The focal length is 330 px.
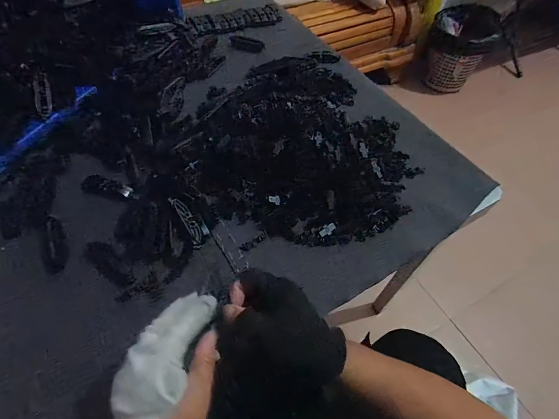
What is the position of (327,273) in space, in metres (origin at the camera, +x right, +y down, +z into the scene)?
(0.059, 0.078, 0.400)

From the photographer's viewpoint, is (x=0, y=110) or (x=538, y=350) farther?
(x=538, y=350)

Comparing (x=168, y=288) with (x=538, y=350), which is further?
(x=538, y=350)

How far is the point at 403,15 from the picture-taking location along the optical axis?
1340mm

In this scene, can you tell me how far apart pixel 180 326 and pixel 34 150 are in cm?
41.0

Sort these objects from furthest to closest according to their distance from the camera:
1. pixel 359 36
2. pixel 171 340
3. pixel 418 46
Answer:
pixel 418 46
pixel 359 36
pixel 171 340

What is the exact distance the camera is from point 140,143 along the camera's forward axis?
0.506 metres

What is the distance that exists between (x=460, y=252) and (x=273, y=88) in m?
0.586

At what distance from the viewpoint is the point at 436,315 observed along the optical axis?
3.007 ft

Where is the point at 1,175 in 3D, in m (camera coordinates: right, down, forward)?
(-0.397, -0.048, 0.466)

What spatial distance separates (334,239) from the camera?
430mm

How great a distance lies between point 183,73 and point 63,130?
236mm

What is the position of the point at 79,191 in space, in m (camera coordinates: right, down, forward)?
(-0.287, -0.025, 0.469)

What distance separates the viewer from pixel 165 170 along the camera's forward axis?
48.1 centimetres

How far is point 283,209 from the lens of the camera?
447 mm

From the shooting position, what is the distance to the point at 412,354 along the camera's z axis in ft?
1.561

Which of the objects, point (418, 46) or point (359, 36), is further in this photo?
point (418, 46)

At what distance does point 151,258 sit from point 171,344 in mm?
180

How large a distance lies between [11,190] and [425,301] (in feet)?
3.168

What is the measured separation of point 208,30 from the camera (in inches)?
28.79

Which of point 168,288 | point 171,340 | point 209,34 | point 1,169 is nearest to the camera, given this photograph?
point 171,340

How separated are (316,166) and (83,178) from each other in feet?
1.124

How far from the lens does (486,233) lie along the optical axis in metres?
0.703
